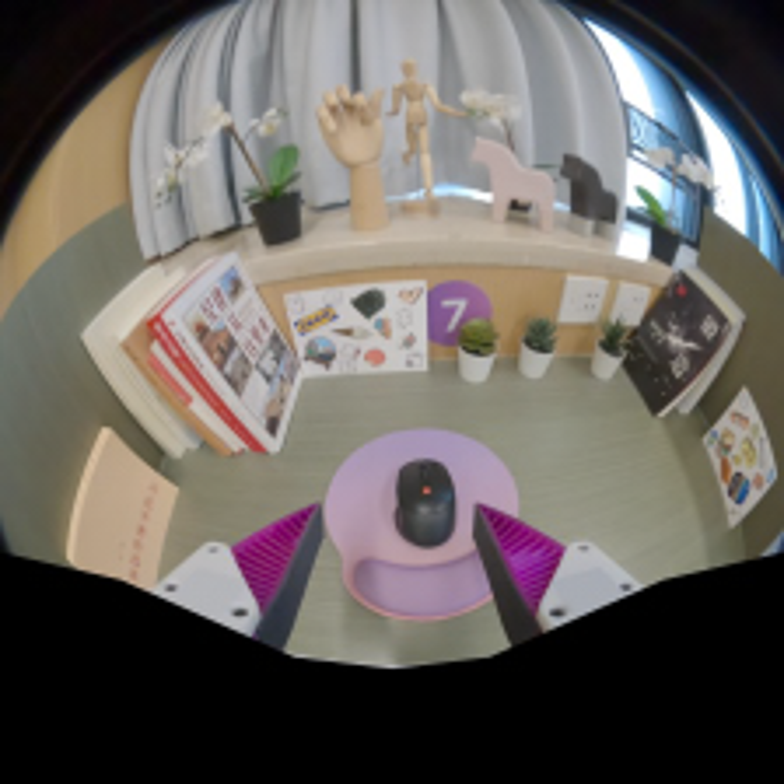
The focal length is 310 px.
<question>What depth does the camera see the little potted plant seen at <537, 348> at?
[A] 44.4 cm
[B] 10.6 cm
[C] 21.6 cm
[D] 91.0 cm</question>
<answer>[A]</answer>
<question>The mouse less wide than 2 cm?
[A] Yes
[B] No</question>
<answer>[B]</answer>
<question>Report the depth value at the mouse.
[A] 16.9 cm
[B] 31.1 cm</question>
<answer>[B]</answer>
